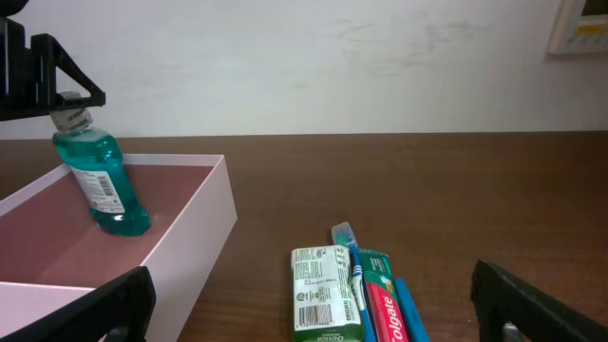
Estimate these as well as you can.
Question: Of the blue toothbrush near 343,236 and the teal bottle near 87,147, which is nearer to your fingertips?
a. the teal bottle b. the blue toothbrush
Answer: b.

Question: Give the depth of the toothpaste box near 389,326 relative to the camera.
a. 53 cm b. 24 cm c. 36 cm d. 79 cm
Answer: b.

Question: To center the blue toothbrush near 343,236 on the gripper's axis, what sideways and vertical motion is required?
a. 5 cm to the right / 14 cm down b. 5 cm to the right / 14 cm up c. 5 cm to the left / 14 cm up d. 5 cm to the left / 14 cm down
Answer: a.

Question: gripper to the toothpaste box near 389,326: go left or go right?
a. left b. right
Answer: b.

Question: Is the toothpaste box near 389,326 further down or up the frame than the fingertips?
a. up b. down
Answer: b.

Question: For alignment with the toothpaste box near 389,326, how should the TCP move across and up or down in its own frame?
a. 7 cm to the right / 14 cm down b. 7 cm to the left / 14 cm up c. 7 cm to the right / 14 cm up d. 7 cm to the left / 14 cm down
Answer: a.

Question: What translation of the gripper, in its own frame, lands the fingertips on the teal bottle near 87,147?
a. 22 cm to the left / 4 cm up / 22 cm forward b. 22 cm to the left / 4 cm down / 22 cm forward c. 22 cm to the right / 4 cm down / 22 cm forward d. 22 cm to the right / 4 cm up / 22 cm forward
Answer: b.

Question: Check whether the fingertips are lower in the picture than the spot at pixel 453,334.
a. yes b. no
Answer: b.

